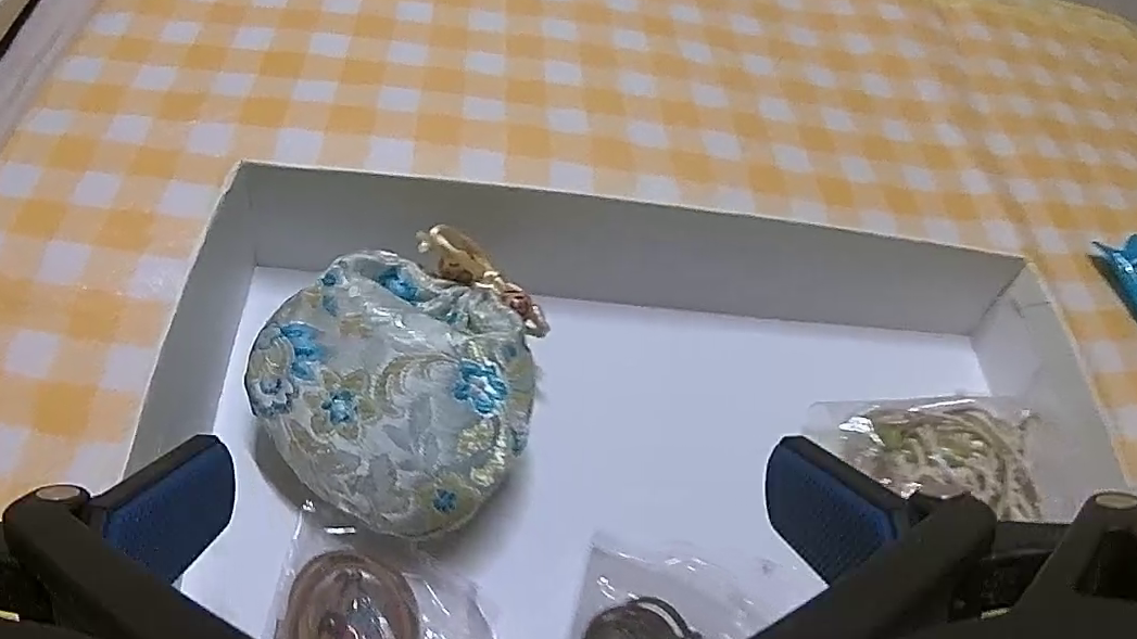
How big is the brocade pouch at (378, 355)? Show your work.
Physical span ≈ 7.8 cm
Endpoints: (308, 286), (505, 479)
Apparent span = sqrt((505 - 308)^2 + (479 - 286)^2) = 276 px
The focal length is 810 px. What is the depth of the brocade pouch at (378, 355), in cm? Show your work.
Depth = focal length * physical span / apparent span = 810 * 7.8 / 276 = 22.9 cm
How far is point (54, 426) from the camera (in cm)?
23.2
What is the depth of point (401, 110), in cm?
35.9
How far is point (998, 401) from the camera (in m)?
0.24
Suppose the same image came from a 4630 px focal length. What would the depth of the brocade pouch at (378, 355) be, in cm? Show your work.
Depth = focal length * physical span / apparent span = 4630 * 7.8 / 276 = 130.8 cm
